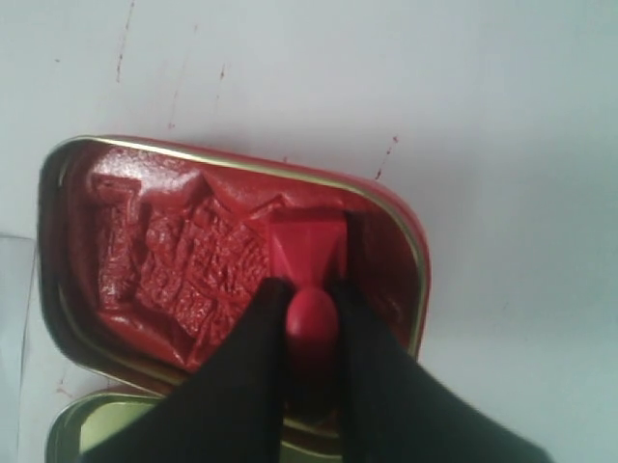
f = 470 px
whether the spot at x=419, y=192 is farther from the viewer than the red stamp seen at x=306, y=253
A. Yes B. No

A. Yes

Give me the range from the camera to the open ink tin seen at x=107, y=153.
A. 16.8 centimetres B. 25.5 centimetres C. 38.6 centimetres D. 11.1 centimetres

A. 16.8 centimetres

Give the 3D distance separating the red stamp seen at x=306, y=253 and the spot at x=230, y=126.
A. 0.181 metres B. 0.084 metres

B. 0.084 metres

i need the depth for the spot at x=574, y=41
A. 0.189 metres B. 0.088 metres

A. 0.189 metres

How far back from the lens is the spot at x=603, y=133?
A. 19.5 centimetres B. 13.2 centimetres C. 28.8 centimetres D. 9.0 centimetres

A. 19.5 centimetres

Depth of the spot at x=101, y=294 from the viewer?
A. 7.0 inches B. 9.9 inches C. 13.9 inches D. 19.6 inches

A. 7.0 inches

